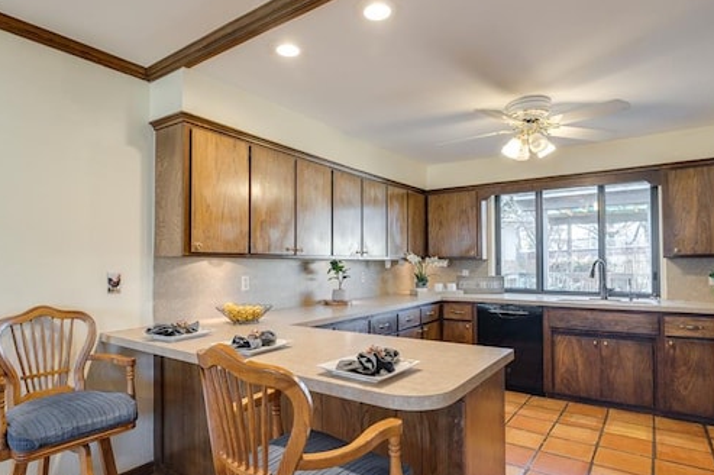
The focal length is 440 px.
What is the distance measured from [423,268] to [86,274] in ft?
11.9

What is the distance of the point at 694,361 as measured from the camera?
3571mm

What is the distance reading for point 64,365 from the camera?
7.29ft

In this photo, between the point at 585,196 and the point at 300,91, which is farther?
the point at 585,196

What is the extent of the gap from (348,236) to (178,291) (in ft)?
5.35

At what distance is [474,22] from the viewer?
2.26 meters

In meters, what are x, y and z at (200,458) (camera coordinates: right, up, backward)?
(-0.87, -1.22, -2.39)

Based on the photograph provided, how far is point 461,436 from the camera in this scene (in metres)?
1.53

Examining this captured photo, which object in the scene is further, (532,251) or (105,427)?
(532,251)

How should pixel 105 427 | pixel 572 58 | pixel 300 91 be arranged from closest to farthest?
pixel 105 427, pixel 572 58, pixel 300 91

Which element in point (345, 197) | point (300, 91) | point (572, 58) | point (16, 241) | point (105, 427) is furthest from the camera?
point (345, 197)

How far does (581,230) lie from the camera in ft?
15.6

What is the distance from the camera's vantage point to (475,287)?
5.08 m

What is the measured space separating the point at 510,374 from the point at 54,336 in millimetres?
3804

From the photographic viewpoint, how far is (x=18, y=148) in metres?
2.18

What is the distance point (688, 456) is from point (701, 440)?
38 centimetres

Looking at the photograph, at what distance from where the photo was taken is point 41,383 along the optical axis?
6.97 ft

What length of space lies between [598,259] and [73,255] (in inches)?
179

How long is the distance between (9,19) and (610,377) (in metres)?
4.81

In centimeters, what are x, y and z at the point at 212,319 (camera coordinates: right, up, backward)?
(-99, -56, -298)

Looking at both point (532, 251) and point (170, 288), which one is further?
point (532, 251)

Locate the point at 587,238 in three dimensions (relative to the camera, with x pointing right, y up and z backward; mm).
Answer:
(2376, -11, -4706)

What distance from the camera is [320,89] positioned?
3.10 metres
